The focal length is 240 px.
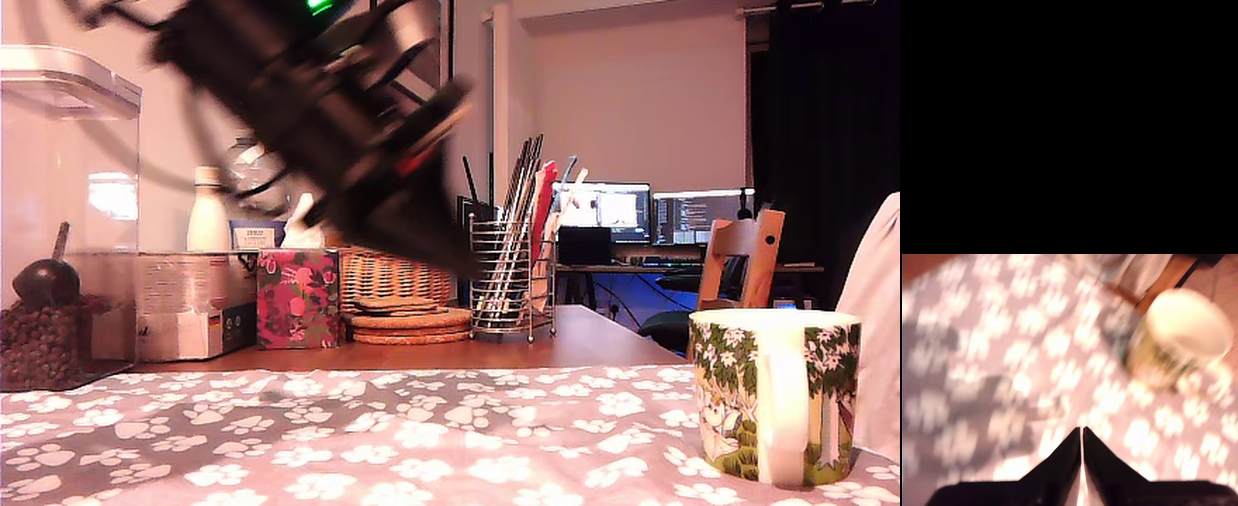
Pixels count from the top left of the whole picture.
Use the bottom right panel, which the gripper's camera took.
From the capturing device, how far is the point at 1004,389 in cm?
23.1

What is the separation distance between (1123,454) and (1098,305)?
0.619 feet

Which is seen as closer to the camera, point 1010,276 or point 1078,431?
point 1078,431

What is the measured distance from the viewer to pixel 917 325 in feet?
0.79

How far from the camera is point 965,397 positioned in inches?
8.65

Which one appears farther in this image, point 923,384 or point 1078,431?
point 923,384

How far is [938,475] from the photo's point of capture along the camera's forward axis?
18.7 cm

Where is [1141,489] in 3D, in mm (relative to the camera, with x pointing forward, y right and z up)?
(54, 16, -24)

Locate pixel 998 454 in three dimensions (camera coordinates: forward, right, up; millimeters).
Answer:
(203, -62, -62)

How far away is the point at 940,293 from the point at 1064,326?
0.14 m

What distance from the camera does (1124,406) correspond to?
0.820ft

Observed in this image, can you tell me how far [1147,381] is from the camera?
0.26 m

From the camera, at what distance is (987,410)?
21.8 centimetres

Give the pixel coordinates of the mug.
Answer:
(1176, 340)

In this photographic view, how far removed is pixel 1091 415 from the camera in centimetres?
23.9

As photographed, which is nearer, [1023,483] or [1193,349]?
[1023,483]

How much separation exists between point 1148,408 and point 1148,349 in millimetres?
70

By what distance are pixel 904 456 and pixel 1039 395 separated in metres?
0.12
